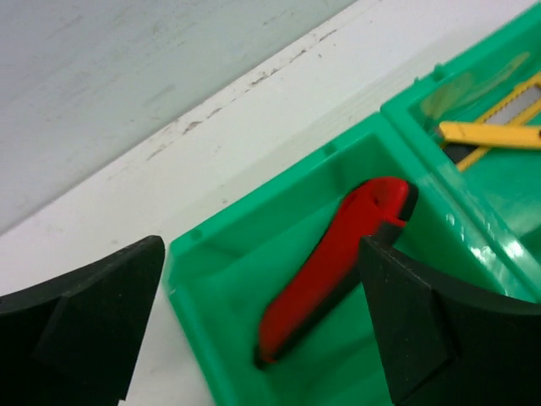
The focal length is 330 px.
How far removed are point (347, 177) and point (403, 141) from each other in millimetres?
49

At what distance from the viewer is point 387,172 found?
0.19 meters

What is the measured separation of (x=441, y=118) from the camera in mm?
221

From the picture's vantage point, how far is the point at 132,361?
0.390 ft

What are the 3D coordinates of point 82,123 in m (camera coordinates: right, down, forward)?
(-0.149, -0.066, 0.255)

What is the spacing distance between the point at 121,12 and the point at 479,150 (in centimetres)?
25.1

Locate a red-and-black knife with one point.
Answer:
(330, 271)

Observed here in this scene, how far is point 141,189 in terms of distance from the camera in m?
0.29

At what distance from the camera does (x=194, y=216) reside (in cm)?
27.4

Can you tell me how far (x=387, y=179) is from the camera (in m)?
0.16

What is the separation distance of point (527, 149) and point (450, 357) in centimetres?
21.4

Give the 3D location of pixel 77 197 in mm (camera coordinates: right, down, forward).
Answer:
(-182, -9, 305)

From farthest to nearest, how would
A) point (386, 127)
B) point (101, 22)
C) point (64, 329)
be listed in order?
point (101, 22), point (386, 127), point (64, 329)

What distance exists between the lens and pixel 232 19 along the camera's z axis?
0.24m

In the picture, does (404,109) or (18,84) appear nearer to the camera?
(404,109)

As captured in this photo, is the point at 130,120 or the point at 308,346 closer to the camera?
the point at 308,346

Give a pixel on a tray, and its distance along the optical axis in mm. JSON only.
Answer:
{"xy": [211, 288], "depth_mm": 248}

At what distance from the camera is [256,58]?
11.43 inches
